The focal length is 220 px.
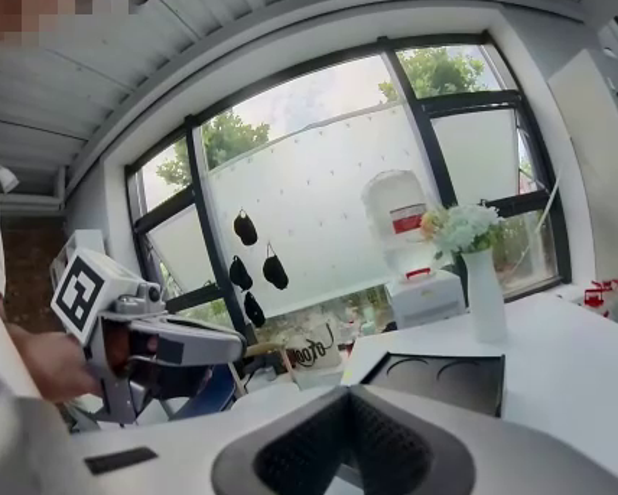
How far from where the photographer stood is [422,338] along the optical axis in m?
0.56

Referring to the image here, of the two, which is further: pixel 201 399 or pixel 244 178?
pixel 244 178

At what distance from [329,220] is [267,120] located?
97.1 cm

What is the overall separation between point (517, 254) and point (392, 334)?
5.356 feet

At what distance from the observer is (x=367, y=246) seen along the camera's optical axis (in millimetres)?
1450

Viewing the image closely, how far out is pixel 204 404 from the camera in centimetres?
113.6

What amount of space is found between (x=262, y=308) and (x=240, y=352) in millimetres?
1551

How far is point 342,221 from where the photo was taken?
1496mm

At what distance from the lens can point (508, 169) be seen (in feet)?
4.12

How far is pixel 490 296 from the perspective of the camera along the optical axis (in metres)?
0.40

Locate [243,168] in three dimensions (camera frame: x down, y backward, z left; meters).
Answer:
(-0.629, -1.707, 0.526)

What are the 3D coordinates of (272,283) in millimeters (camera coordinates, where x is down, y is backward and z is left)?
(266, -1620, 279)

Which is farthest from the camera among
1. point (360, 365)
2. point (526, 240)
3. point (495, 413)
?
point (526, 240)

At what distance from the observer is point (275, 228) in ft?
5.35

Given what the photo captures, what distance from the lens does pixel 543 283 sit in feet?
3.61

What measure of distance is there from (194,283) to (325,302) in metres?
1.23

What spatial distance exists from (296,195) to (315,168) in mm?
238

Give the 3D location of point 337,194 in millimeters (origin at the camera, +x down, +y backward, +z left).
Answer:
(-377, -1507, -190)

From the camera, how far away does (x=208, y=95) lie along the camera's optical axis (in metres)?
1.62

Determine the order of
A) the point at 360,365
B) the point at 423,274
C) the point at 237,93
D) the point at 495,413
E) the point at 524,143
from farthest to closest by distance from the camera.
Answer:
the point at 237,93 → the point at 524,143 → the point at 423,274 → the point at 360,365 → the point at 495,413

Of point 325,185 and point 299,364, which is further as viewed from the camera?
point 325,185

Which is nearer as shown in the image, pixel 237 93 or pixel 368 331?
pixel 368 331

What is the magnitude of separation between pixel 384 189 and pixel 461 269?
2.765 ft
